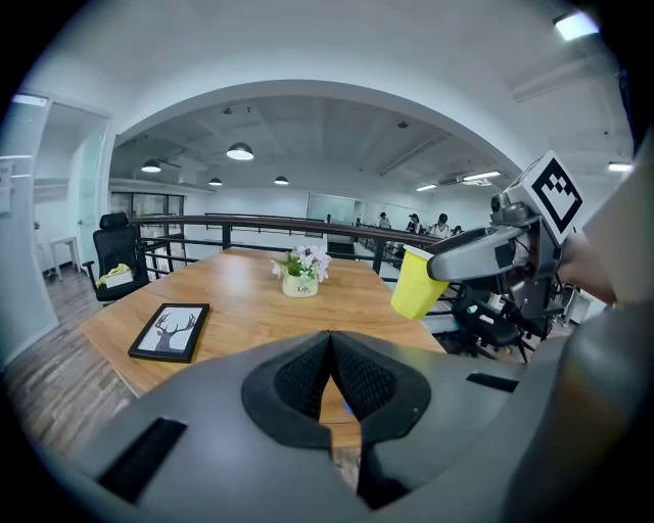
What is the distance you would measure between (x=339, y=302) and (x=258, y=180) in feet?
21.289

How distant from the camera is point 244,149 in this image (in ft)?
7.503

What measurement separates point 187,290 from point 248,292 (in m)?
0.230

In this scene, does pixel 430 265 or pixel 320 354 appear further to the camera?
pixel 430 265

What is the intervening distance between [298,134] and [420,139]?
3421 mm

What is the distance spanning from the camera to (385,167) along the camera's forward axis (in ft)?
17.316

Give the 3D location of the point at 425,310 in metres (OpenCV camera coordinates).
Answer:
(0.112, 0.058, 0.154)

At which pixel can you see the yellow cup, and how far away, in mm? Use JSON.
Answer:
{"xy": [415, 284], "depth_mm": 154}

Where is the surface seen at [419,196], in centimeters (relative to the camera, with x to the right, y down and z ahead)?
(410.5, -281.2, 603.4)

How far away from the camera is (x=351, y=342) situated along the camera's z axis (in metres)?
0.089

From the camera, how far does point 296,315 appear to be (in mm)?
431

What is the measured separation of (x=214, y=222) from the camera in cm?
108.4

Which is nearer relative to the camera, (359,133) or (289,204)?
(359,133)

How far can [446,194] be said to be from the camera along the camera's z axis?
5.159 m

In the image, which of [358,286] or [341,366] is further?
[358,286]

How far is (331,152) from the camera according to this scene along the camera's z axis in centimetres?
478.4

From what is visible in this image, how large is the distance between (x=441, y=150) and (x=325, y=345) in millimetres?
5471

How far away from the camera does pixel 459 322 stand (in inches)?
46.28
